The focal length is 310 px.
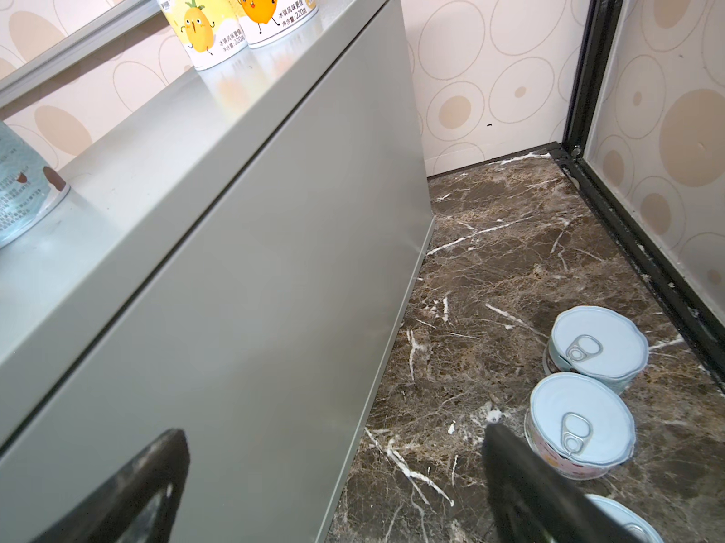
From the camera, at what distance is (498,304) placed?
44.2 cm

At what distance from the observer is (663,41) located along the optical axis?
419 millimetres

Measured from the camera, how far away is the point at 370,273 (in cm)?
35.2

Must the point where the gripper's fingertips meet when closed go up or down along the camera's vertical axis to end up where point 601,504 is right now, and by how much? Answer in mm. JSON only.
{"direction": "down", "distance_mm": 119}

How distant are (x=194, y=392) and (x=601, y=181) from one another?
0.70 m

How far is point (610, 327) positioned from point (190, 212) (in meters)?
0.39

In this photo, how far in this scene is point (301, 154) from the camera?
21.7 cm

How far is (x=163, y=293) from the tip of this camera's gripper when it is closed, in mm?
106

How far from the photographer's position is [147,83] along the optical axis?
0.54 m

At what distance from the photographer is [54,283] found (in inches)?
4.53

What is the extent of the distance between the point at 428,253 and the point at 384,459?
30.3 centimetres

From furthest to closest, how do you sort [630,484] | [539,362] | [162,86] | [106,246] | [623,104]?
[162,86], [623,104], [539,362], [630,484], [106,246]

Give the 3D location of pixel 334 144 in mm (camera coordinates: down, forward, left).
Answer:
(-100, 253, 24)

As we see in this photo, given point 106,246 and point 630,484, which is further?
point 630,484

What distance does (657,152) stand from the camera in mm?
460

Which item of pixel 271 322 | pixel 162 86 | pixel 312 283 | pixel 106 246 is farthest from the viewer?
pixel 162 86

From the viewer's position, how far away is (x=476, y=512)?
31.6 cm

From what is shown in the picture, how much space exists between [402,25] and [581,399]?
0.40 m

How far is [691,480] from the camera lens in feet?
0.97

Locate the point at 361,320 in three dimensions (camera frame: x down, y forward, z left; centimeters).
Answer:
(5.2, 34.7, 0.3)

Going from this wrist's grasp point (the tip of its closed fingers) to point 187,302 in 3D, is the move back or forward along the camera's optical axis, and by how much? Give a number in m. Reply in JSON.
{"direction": "forward", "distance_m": 0.058}

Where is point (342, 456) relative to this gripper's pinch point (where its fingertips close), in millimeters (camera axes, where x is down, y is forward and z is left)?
(147, 251, 14)

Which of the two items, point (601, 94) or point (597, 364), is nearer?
point (597, 364)

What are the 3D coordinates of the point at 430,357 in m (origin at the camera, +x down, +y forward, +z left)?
(0.109, 0.422, -0.089)

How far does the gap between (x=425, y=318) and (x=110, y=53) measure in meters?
0.69

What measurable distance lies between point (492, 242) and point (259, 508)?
45.5 centimetres

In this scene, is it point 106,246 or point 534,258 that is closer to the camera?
point 106,246
